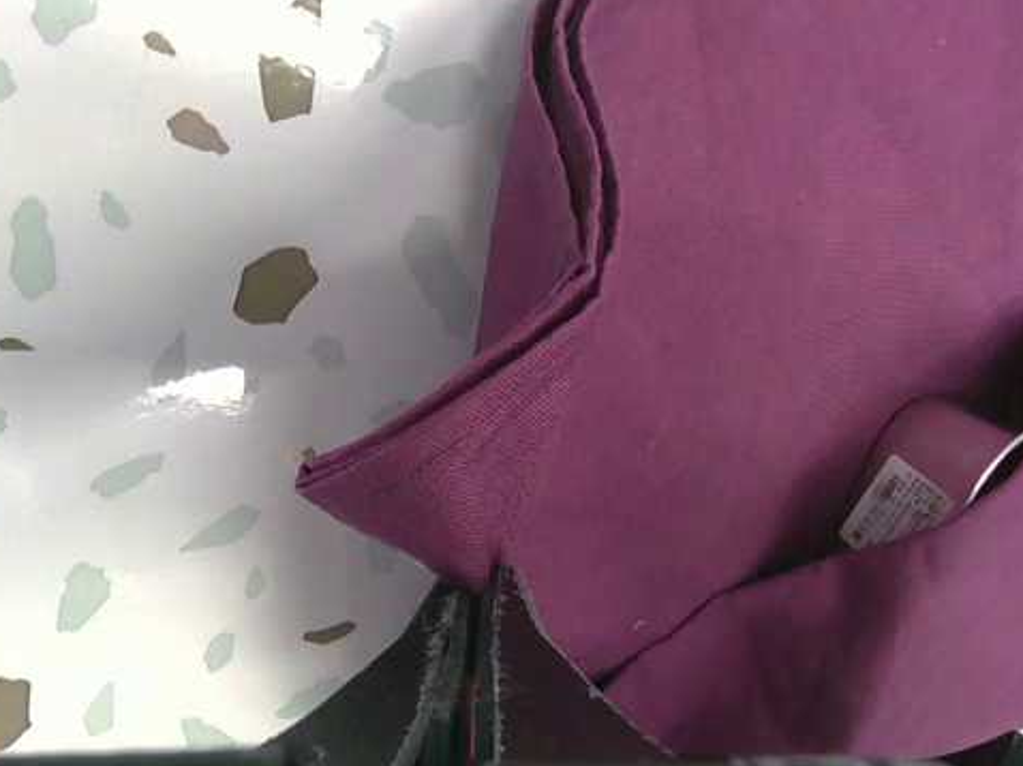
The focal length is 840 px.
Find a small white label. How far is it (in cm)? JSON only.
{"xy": [899, 503], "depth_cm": 30.8}
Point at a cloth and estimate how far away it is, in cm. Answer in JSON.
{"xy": [829, 159], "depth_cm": 24.0}
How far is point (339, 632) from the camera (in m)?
0.222
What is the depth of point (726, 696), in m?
0.310
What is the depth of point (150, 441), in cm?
17.3
